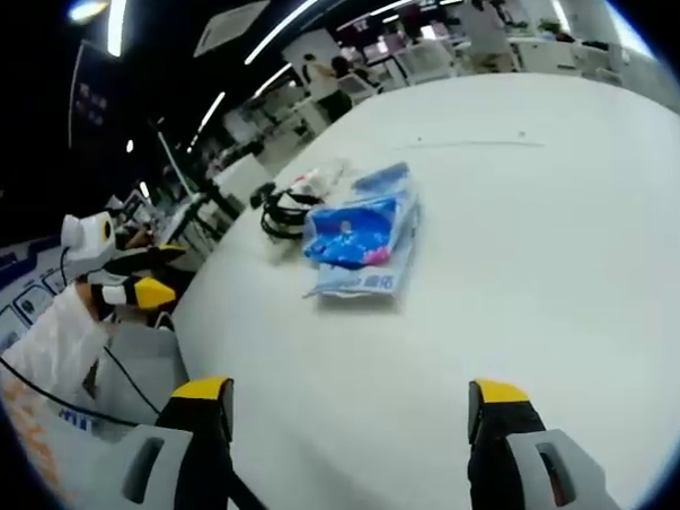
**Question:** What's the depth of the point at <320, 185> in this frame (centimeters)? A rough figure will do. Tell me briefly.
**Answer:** The depth of the point at <320, 185> is 42 centimeters.

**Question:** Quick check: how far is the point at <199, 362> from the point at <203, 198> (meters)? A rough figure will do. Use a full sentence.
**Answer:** A straight line from the point at <199, 362> to the point at <203, 198> would be 0.54 meters long.

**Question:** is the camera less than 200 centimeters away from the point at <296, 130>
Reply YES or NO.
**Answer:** NO

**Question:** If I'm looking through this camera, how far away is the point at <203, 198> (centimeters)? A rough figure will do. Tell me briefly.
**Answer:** The point at <203, 198> is at a depth of 68 centimeters.

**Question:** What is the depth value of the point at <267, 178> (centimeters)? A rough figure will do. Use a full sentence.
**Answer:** In camera coordinates, the point at <267, 178> has a depth of 202 centimeters.

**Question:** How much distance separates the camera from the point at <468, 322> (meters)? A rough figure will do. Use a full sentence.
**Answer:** The distance from the camera to the point at <468, 322> is 0.17 meters.

